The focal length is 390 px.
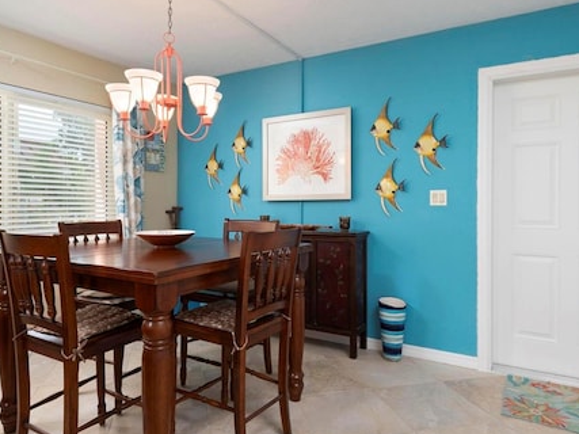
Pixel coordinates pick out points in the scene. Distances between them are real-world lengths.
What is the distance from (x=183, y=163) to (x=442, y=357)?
307 cm

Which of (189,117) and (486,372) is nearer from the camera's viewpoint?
(486,372)

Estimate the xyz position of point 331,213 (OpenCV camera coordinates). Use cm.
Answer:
(36, -3, 337)

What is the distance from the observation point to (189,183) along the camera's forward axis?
4.11 metres

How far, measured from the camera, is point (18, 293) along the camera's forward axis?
4.94ft

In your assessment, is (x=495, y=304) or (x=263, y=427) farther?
(x=495, y=304)

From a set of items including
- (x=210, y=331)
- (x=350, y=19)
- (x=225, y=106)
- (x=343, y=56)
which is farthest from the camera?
(x=225, y=106)

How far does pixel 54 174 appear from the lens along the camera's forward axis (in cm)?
314

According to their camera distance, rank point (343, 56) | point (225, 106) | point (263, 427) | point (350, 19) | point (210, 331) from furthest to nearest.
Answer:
point (225, 106)
point (343, 56)
point (350, 19)
point (263, 427)
point (210, 331)

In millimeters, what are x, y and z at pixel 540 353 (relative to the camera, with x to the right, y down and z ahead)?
(1727, 942, 2737)

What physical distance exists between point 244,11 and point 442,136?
5.46ft

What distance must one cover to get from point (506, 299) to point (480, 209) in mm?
682

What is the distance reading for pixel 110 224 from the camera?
2.64 metres

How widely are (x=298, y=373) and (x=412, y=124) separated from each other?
2.01 m

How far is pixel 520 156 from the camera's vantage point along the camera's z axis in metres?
2.77

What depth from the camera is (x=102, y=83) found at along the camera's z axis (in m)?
3.40

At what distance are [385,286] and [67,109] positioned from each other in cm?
305

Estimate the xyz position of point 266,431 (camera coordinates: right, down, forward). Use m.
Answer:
(-0.12, 1.08, 1.93)

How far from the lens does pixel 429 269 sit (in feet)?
9.73

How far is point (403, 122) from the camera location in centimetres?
305

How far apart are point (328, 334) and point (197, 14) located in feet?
8.68

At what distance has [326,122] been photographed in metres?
3.33

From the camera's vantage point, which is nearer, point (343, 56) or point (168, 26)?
point (168, 26)
